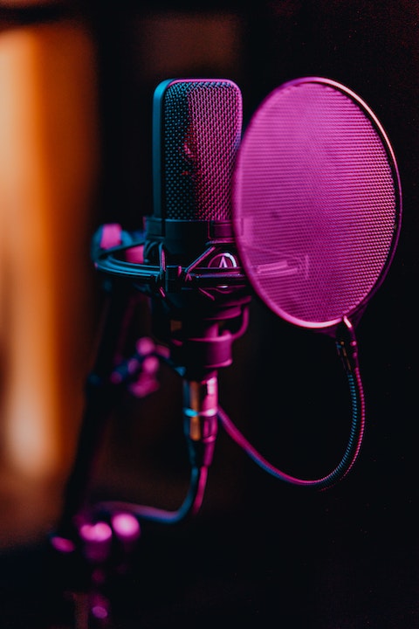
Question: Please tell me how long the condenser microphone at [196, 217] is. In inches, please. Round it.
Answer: 7 inches

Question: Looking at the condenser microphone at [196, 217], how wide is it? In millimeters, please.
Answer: 54 millimeters

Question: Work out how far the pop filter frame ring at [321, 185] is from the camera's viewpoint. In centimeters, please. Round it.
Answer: 54 centimeters

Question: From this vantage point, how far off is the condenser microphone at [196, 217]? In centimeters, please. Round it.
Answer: 57 centimeters

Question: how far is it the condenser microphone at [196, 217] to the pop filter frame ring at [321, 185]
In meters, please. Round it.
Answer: 0.08 meters

